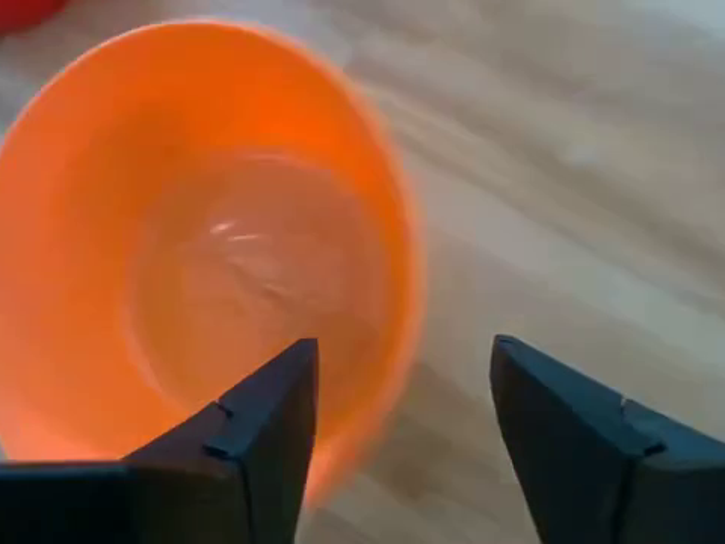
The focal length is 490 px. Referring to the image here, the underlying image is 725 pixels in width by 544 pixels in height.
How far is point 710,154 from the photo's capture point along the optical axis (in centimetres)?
12.5

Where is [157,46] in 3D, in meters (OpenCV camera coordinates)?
(-0.047, -0.052, 0.111)

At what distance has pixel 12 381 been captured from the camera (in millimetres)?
117

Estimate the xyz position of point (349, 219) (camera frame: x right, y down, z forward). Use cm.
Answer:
(-0.3, -1.4, 13.2)

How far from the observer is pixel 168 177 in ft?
0.448

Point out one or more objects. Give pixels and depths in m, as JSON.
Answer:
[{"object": "orange mini bowl", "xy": [188, 241], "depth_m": 0.141}]

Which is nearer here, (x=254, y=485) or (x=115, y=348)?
(x=254, y=485)

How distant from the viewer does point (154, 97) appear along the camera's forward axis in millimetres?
121

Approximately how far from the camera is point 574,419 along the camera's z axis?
2.78 inches

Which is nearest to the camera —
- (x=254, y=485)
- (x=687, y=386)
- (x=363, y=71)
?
(x=254, y=485)

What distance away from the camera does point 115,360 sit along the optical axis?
134 mm

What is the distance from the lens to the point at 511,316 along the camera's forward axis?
0.449 ft

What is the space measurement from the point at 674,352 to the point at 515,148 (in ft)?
0.224

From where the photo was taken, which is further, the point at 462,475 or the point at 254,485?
the point at 462,475

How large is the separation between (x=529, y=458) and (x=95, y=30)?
8.31 inches

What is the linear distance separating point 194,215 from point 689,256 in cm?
13.4

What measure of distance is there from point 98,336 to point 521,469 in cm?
11.3

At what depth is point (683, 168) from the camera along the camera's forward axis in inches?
5.00
